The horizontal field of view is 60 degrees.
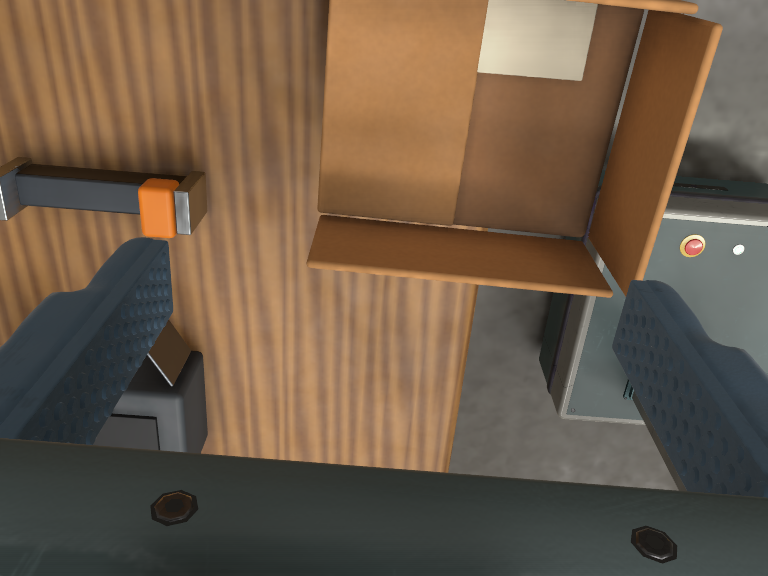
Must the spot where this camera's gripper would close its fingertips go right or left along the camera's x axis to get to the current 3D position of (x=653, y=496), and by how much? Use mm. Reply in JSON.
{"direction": "right", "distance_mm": 28}

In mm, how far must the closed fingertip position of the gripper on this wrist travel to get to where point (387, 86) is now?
351

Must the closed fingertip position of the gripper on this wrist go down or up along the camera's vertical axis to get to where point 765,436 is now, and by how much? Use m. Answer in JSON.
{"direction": "down", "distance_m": 0.022}

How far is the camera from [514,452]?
1.862 metres

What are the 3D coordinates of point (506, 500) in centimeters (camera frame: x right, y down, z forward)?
(1.4, 2.4, 7.4)

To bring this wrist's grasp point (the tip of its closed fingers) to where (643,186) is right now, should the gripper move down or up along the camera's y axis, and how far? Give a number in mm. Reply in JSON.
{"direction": "up", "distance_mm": 69}

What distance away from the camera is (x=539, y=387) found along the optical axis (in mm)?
1757

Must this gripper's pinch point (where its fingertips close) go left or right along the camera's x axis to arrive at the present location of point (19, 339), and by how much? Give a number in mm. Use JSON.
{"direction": "left", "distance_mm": 67}

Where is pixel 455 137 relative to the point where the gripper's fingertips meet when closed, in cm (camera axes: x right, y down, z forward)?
(5.0, -11.5, 33.4)

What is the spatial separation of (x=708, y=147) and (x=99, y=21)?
1.270m

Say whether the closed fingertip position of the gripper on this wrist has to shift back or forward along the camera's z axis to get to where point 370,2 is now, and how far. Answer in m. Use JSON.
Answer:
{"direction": "forward", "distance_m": 0.292}

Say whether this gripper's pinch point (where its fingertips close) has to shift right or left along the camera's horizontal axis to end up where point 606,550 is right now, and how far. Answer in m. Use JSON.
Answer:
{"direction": "right", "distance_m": 0.020}

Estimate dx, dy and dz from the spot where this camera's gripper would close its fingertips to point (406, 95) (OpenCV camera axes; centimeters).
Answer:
(1.3, -14.3, 32.1)

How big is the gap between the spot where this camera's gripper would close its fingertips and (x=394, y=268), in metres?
0.296

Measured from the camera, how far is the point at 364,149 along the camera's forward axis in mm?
504

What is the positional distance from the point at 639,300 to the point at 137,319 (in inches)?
4.41

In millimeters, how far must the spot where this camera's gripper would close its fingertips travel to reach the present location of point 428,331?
659

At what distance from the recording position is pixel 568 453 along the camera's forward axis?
1860mm

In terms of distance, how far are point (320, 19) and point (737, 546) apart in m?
0.660

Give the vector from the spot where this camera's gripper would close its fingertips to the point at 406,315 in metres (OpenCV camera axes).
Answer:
(0.024, 0.032, 0.645)
